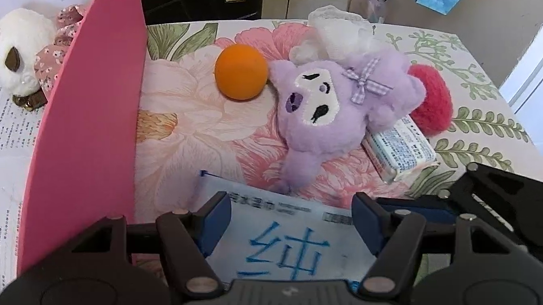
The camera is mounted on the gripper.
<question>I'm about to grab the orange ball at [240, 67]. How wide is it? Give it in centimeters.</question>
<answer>3.9 cm</answer>
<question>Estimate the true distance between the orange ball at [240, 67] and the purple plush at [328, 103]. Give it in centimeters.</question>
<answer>7.0 cm</answer>
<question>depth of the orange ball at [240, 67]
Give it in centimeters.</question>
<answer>21.3 cm</answer>
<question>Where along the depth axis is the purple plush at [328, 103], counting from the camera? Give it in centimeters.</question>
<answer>19.0 cm</answer>
